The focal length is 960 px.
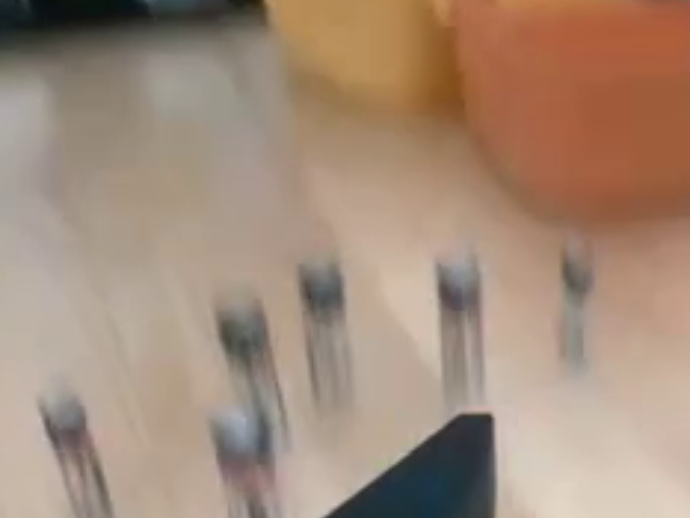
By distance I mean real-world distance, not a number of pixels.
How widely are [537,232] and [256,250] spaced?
11.8 centimetres

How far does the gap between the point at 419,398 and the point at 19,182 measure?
0.234 meters

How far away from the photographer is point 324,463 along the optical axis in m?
0.307

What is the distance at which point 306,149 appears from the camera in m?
0.483

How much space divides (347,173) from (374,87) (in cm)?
6.1

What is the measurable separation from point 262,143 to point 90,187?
0.081 metres

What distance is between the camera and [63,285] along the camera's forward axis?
398 mm

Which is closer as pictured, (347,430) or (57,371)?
(347,430)

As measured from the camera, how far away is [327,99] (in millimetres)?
530

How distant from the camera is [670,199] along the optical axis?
0.419 meters

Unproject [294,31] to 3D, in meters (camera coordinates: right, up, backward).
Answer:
(-0.023, 0.118, -0.519)

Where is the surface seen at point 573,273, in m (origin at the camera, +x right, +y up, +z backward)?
(0.076, -0.005, -0.316)

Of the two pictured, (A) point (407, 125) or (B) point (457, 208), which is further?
(A) point (407, 125)

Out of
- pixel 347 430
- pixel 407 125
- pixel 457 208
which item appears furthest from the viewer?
pixel 407 125

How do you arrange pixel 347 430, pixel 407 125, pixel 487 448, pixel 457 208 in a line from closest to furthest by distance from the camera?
pixel 487 448 → pixel 347 430 → pixel 457 208 → pixel 407 125

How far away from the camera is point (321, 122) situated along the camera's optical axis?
0.507 metres

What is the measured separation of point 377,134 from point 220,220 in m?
0.102

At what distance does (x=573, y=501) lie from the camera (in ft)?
0.931

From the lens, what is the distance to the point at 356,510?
0.265 feet

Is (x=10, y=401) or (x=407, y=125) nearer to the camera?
(x=10, y=401)

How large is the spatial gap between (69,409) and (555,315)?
175mm

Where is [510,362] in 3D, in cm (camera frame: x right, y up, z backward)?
(6.0, -3.7, -34.0)

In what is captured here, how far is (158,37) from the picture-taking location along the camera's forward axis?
613mm
